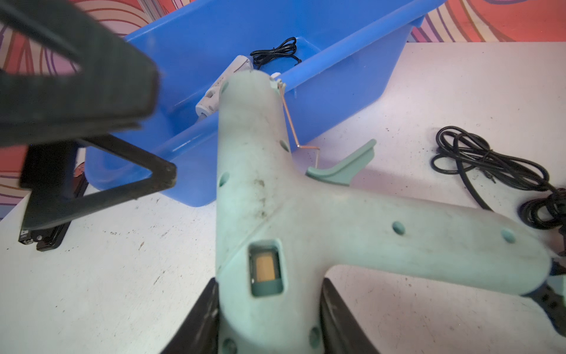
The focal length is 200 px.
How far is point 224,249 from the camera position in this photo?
0.268 feet

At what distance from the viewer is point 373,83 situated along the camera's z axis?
265mm

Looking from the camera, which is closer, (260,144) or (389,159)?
(260,144)

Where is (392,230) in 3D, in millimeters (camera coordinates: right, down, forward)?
(55, 23, 92)

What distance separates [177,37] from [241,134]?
1.207 ft

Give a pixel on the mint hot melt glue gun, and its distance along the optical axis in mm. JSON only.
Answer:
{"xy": [269, 199], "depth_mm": 87}

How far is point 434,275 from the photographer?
0.09m

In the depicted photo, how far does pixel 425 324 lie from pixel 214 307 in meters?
0.19

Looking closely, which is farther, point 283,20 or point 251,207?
point 283,20

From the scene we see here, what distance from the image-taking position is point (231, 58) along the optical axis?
0.42 metres

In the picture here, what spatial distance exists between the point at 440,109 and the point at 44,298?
58.7cm

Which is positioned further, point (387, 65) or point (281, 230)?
point (387, 65)

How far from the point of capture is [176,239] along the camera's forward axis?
26.1cm

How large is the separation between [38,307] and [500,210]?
1.814 feet

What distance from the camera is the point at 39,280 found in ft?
0.91

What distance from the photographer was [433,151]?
0.812 ft

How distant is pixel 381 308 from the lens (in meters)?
0.18

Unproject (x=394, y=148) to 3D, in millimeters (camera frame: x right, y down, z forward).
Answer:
(160, -35, 261)
